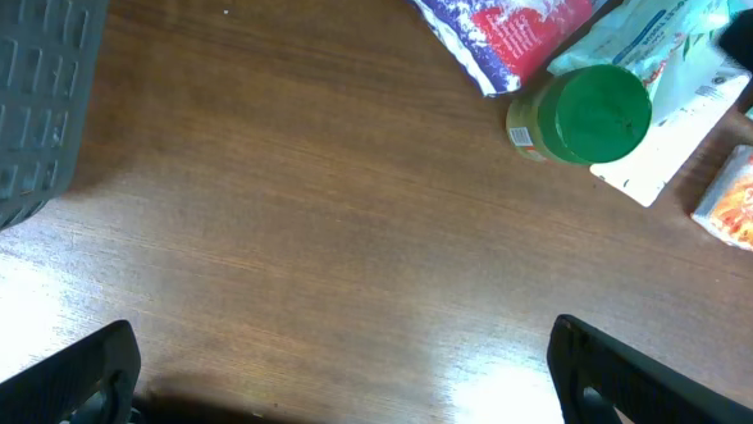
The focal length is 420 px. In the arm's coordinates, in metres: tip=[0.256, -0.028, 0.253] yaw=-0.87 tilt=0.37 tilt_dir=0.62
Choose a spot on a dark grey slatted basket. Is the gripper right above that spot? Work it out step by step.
Dark grey slatted basket: pixel (19, 9)
Going straight down, the gripper lands at: (335, 207)
Error right in the picture ≈ -0.178 m
Error up in the picture ≈ 0.123 m
Picture right, in the arm's axes = (cos(yaw), sin(yaw)) = (cos(-0.87), sin(-0.87)) = (0.645, -0.764)
Picture up, in the arm's axes = (-sin(yaw), cos(yaw)) = (0.764, 0.645)
Move = error right × picture right + error up × picture up = -0.178 × (0.645, -0.764) + 0.123 × (0.764, 0.645) = (-0.021, 0.215) m
Goal = tip + move = (0.256, -0.028) + (-0.021, 0.215) = (0.235, 0.187) m
Length of the move = √((-0.021)² + 0.215²) = 0.216 m
Lined up (within 0.02 m)? 0.216 ≥ 0.02, so no
